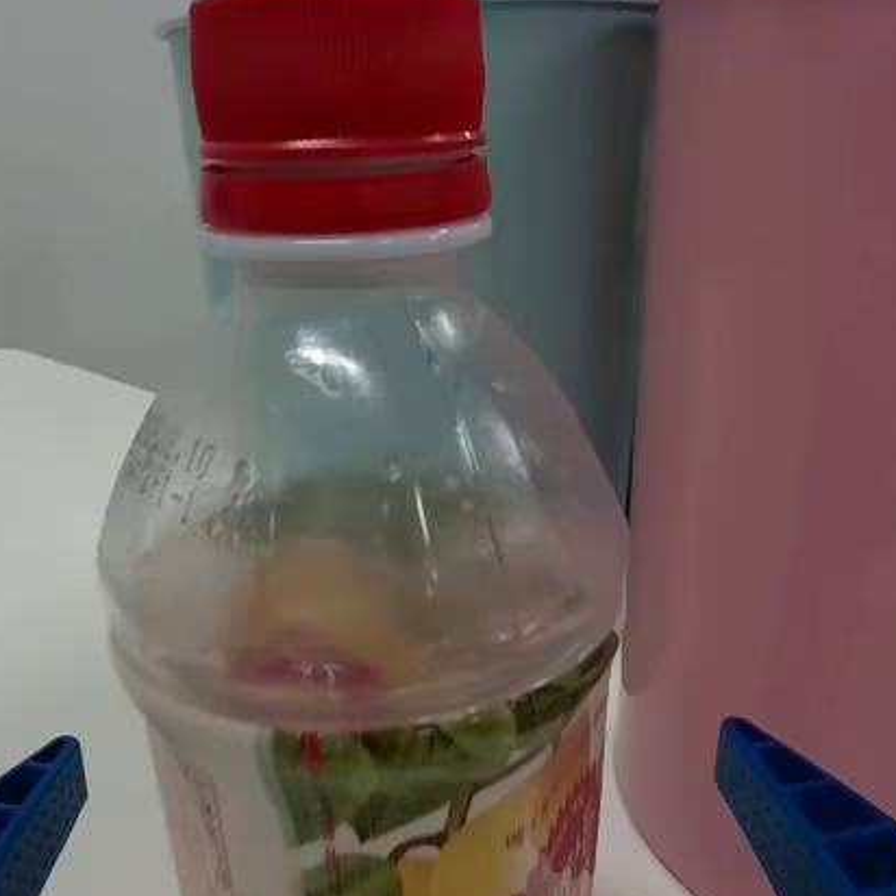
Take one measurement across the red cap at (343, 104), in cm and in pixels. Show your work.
Real size ≈ 2.8 cm
Endpoints: (198, 112), (480, 98)
Size in pixels = √((480 - 198)² + (112 - 98)²) = 282 px
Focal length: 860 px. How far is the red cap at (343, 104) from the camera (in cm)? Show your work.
Distance = focal length · real size / size in pixels = 860 · 2.8 / 282 = 8.5 cm
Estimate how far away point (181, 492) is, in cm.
9.0
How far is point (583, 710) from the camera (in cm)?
10.1
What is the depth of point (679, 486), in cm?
19.5
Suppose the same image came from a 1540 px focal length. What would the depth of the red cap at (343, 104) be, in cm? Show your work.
Distance = focal length · real size / size in pixels = 1540 · 2.8 / 282 = 15.3 cm
